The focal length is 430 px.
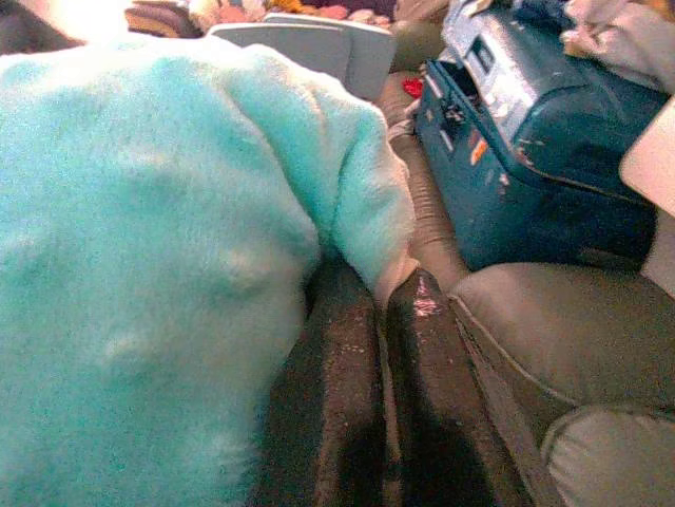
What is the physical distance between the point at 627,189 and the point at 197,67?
571mm

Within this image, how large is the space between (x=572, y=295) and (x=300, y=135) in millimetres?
465

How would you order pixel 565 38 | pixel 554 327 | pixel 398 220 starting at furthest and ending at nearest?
1. pixel 565 38
2. pixel 554 327
3. pixel 398 220

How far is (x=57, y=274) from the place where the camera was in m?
0.07

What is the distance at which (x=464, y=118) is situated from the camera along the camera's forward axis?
0.73 m

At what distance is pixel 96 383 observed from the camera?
2.48 inches

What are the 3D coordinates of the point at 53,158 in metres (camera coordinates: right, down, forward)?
(-0.048, -0.016, 0.073)

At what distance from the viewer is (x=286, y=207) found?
0.08 m

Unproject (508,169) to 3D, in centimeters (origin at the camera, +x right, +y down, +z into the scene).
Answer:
(22.0, -10.6, 55.1)

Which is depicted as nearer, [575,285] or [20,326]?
[20,326]

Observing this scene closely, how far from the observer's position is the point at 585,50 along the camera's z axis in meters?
0.59

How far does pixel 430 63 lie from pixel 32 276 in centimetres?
105.1

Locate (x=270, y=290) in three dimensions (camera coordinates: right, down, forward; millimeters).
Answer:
(-12, 7, 77)

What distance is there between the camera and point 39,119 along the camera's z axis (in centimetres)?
7.7

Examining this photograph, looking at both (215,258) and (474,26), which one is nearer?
(215,258)

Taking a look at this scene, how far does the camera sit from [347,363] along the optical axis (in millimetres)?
62

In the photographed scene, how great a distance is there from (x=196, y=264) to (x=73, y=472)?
34 millimetres

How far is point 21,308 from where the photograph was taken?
0.07 metres

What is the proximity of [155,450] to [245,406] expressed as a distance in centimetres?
1.4

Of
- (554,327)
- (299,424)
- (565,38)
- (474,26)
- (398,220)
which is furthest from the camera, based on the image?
(474,26)

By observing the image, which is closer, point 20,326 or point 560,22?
point 20,326

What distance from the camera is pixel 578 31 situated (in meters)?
0.60
